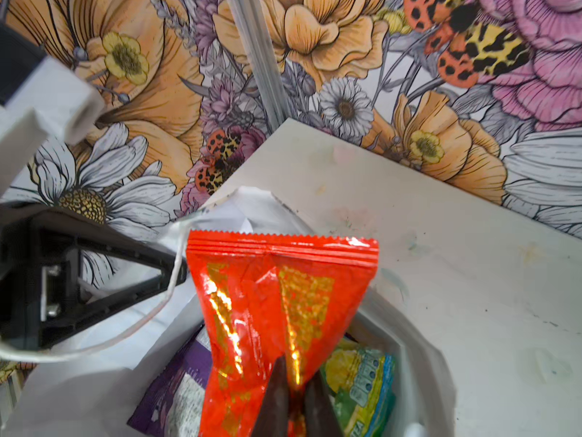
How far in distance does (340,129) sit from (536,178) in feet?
1.110

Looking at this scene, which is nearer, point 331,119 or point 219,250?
point 219,250

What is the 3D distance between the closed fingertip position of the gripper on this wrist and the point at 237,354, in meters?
0.023

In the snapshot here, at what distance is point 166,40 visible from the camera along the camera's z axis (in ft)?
1.349

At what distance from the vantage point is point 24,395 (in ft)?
0.449

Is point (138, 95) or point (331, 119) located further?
point (331, 119)

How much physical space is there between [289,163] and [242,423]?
1.575 ft

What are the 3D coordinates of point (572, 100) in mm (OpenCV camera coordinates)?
(295, -115, 258)

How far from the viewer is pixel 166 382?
0.197 m

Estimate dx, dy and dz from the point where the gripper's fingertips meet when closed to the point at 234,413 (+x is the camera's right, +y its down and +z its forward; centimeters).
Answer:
(-2.4, 2.0, 0.6)

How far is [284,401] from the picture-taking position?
2.58 inches

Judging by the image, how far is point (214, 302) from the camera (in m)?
0.100

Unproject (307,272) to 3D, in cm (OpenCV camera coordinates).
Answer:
(0.6, 1.9, 9.1)

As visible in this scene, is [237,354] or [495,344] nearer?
[237,354]

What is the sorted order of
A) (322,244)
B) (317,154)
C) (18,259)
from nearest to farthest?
(322,244)
(18,259)
(317,154)

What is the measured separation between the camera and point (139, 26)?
0.380 meters

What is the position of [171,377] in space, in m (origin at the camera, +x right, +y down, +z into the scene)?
(-0.099, 0.123, 0.198)

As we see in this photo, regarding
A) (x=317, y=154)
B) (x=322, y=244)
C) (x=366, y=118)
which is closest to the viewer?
(x=322, y=244)

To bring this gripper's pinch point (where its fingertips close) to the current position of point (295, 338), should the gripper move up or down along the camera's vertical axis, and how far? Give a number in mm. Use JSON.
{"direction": "up", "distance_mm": 17}

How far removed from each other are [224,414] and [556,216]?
1.588 feet

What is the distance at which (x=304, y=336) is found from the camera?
8.2 cm

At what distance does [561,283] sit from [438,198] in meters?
0.181

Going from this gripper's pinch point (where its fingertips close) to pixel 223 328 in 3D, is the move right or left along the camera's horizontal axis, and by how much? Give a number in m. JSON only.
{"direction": "left", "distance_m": 0.028}

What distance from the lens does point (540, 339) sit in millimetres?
285

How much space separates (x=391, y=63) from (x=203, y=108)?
1.141ft

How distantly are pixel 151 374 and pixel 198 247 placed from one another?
16.1 cm

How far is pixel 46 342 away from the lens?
0.406 ft
